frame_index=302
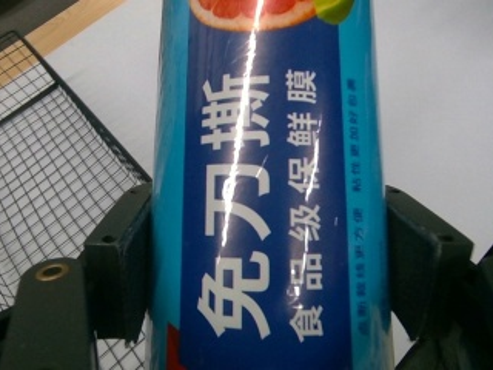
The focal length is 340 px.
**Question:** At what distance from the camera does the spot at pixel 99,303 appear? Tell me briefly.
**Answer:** 7 centimeters.

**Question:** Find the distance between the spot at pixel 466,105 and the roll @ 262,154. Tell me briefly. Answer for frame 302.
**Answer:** Estimated: 33 centimeters.

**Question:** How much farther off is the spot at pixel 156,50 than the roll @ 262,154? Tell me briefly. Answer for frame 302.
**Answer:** Just about 33 centimeters.

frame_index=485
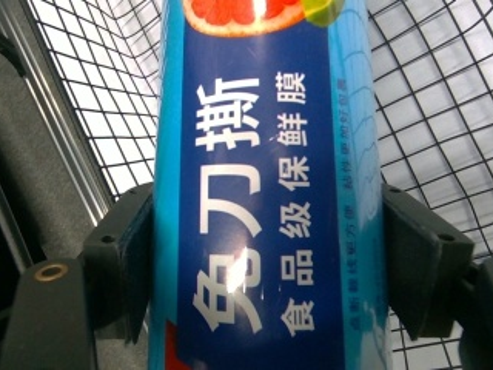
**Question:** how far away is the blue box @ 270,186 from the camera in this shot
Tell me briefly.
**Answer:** Around 7 centimeters.

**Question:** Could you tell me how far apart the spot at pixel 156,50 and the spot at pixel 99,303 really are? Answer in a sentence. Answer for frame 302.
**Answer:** It comes to 38 centimeters.

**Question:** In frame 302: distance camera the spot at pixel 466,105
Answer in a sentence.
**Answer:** That's 32 centimeters.

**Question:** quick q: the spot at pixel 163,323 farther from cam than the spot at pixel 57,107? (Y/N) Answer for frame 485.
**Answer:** N

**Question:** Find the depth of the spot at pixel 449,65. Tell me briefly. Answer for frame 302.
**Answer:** 34 centimeters or so.

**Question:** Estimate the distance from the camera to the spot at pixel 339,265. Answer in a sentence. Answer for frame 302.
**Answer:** Its depth is about 7 centimeters.

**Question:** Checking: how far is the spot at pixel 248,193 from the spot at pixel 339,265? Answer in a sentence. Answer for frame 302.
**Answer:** They're about 2 centimeters apart.

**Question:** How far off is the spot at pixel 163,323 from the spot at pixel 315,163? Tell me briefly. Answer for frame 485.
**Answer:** Approximately 5 centimeters.

